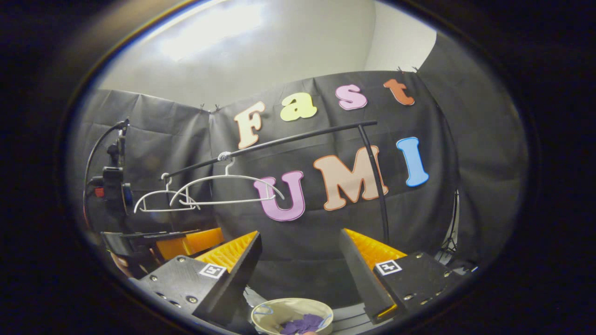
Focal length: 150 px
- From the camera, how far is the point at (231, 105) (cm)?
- 105.2 centimeters from the camera.
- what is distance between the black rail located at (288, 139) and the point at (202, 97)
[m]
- Somewhere around 1.138 meters.
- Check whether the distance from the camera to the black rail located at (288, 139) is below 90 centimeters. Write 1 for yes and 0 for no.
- 1
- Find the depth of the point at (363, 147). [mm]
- The depth is 708 millimeters.
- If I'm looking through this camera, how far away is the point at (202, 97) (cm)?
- Looks like 94.1 centimeters.
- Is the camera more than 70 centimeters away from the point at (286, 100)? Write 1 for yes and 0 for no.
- 1
